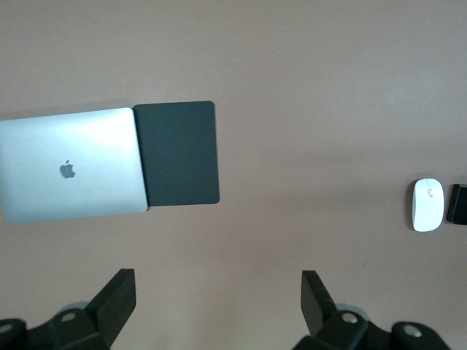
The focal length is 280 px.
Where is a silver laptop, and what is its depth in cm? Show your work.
Position in the image: (70, 165)
Edge pixels: (64, 114), (75, 217)
Size in pixels = √((75 - 64)² + (217 - 114)²) = 104 px
Physical size ≈ 20.9 cm
Distance from the camera = focal length · physical size / size in pixels = 280 · 20.9 / 104 = 56.3 cm
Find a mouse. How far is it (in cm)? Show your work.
Position in the image: (428, 195)
Edge pixels: (428, 179), (428, 231)
Size in pixels = 231 - 179 = 52 px
Physical size ≈ 11.1 cm
Distance from the camera = focal length · physical size / size in pixels = 280 · 11.1 / 52 = 59.8 cm
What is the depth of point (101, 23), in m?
0.53
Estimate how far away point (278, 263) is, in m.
0.61
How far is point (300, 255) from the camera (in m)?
0.61
